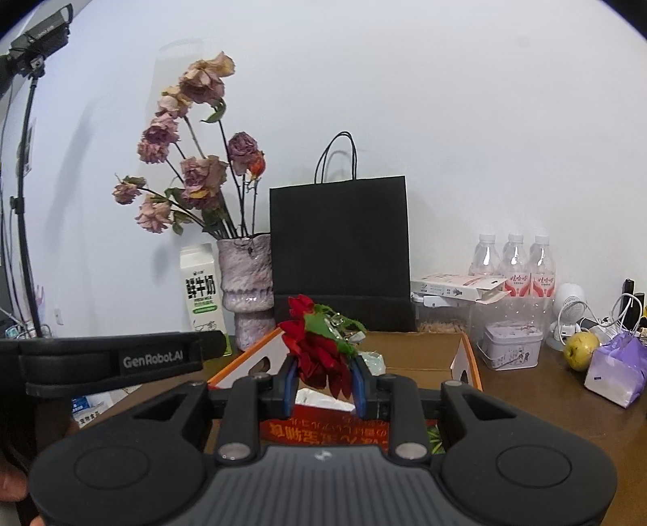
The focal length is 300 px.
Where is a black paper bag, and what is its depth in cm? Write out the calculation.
Position in the image: (340, 238)
Edges: (272, 262), (408, 253)
Apparent size = √((408 − 272)² + (262 − 253)²) = 136 px
Real size ≈ 24.7 cm
Distance from the camera = focal length × real size / apparent size = 300 × 24.7 / 136 = 54.5 cm
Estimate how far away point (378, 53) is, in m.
0.494
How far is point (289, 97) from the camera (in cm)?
57.5
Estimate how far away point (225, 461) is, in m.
0.053
